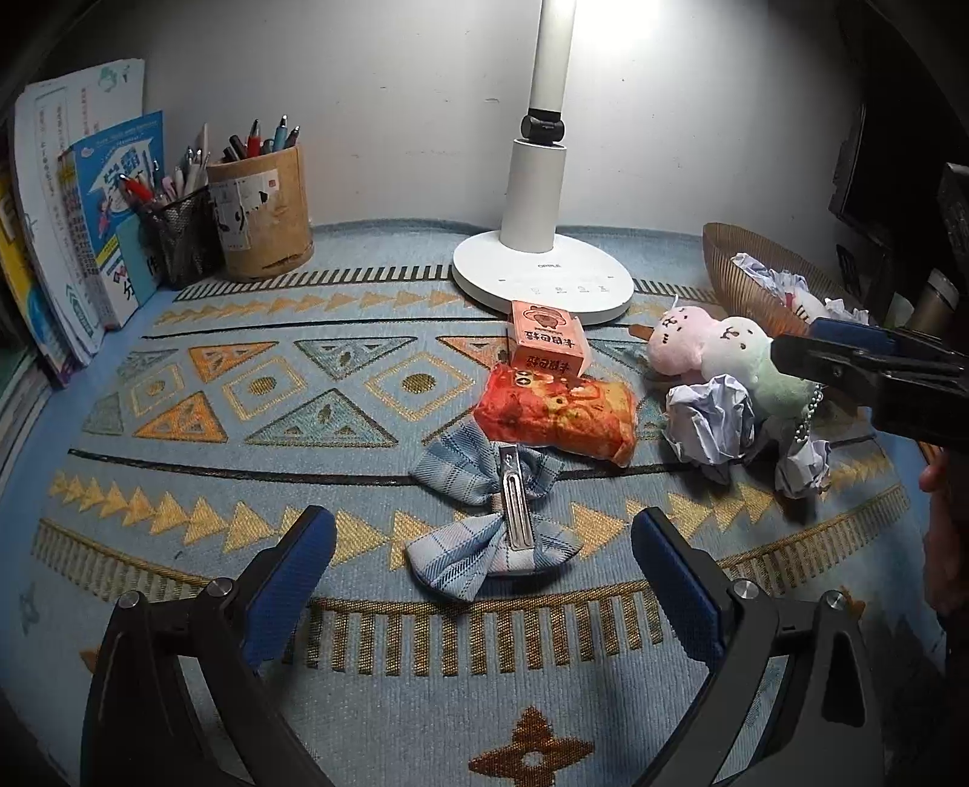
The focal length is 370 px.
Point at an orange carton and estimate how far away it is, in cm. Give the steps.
Location: (546, 339)
Edge pixels: (508, 333), (589, 351)
Size in pixels = √((589 − 508)² + (351 − 333)²) = 83 px
Real size ≈ 5.0 cm
Distance = focal length × real size ÷ size in pixels = 370 × 5.0 ÷ 83 = 22.3 cm
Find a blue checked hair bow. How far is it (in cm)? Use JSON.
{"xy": [452, 559], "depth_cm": 13.6}
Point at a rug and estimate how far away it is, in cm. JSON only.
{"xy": [264, 400], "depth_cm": 19.8}
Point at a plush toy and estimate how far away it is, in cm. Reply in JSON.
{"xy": [674, 351], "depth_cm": 19.6}
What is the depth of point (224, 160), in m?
0.240
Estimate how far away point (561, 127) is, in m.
0.243
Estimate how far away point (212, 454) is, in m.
0.168
